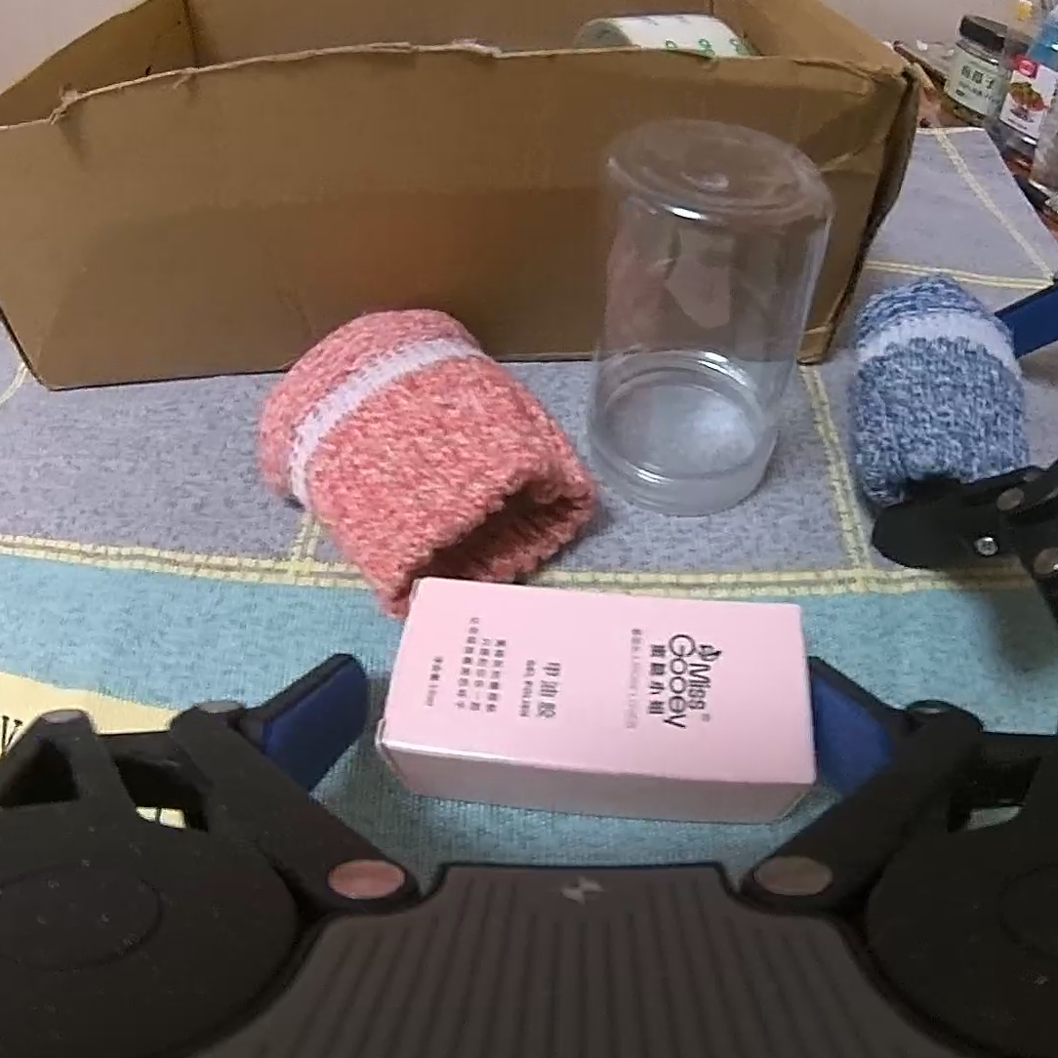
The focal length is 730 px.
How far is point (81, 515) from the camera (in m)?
0.184
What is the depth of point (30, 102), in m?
0.179
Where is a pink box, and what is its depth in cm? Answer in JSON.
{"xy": [604, 701], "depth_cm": 12.6}
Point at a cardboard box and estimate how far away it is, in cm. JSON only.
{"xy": [316, 227], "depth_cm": 17.7}
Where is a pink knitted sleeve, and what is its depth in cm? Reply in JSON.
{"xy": [414, 442], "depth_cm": 16.1}
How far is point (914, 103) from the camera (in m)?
0.160
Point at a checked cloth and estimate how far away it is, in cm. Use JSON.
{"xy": [101, 462], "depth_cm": 19.8}
